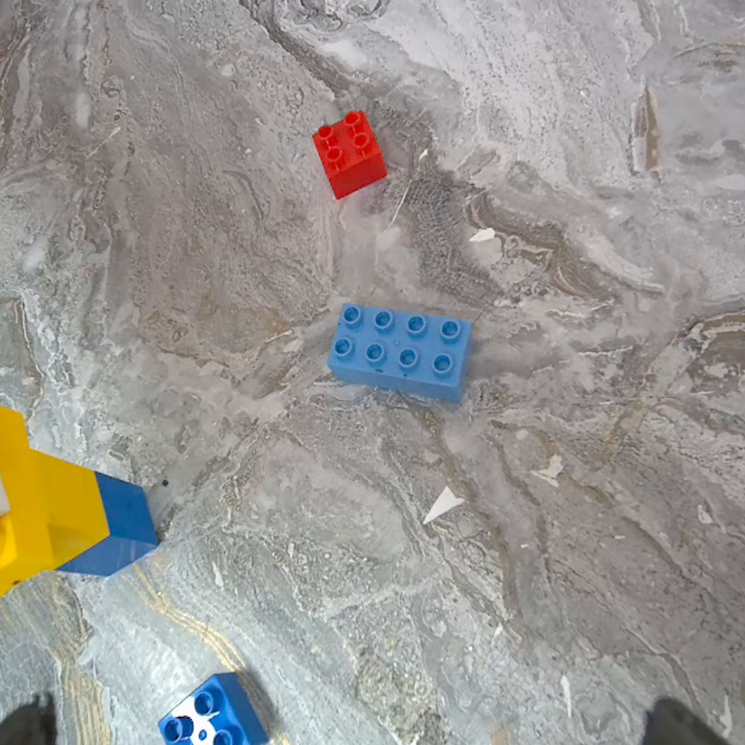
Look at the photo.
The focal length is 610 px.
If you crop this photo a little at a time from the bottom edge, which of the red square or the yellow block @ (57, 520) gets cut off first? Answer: The yellow block
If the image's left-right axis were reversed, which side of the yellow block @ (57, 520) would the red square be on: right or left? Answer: Left
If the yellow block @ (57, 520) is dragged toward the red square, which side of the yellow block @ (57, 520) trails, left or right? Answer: Left
